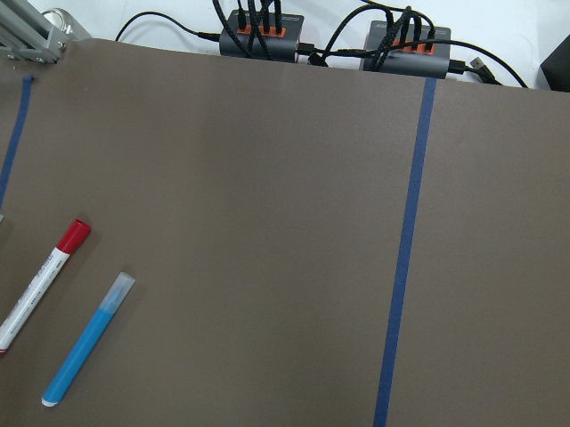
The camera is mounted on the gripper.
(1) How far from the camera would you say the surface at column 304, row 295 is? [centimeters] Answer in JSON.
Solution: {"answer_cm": 36.5}
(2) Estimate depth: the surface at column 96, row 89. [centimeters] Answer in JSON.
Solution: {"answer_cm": 42.1}
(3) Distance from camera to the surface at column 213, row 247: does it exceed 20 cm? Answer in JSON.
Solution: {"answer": true}
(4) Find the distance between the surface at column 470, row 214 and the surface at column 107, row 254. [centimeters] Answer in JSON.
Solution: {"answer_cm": 33.6}
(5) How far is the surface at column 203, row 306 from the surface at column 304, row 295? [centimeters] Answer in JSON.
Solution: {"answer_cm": 9.2}
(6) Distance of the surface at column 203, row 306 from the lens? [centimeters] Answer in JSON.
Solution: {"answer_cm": 37.4}
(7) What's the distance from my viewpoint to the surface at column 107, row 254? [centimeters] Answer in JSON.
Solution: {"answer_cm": 39.2}
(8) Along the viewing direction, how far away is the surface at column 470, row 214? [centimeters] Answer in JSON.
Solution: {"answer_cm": 36.1}
